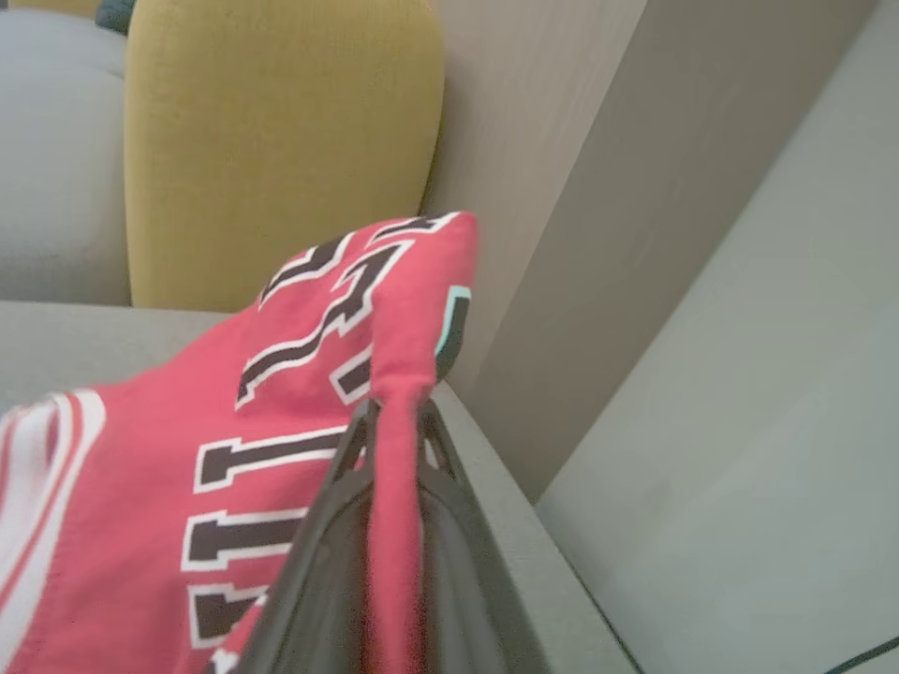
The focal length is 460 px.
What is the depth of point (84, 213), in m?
0.543
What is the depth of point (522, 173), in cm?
38.4
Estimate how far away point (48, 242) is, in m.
0.489
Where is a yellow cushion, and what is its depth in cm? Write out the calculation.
Location: (287, 90)
Edges: (125, 155), (432, 155)
Size in the image = 432 - 125 = 307 px
True size ≈ 29.2 cm
Depth = focal length * true size / size in the image = 460 * 29.2 / 307 = 43.8 cm
